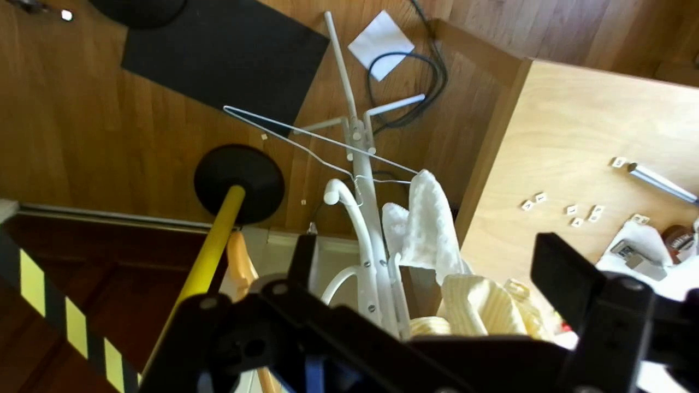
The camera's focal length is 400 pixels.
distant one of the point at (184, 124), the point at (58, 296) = the point at (184, 124)
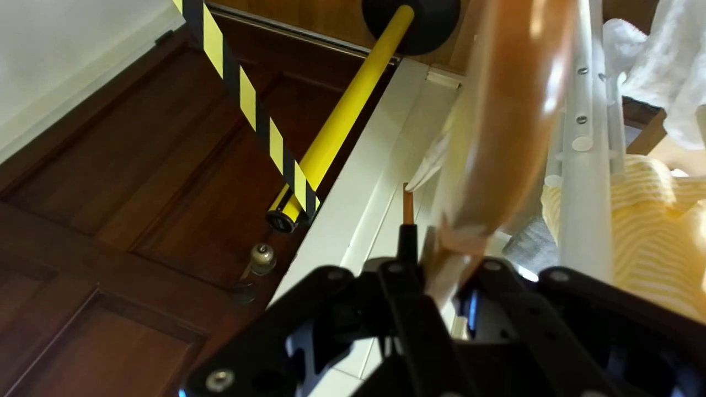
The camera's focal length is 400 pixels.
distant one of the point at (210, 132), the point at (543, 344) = the point at (210, 132)
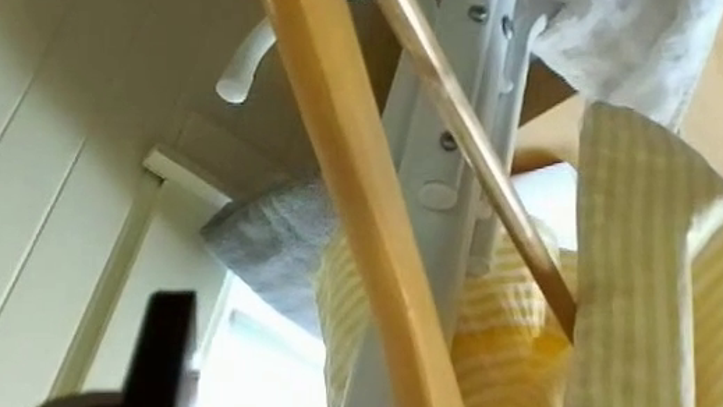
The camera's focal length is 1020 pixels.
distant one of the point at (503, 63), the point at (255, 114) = the point at (255, 114)
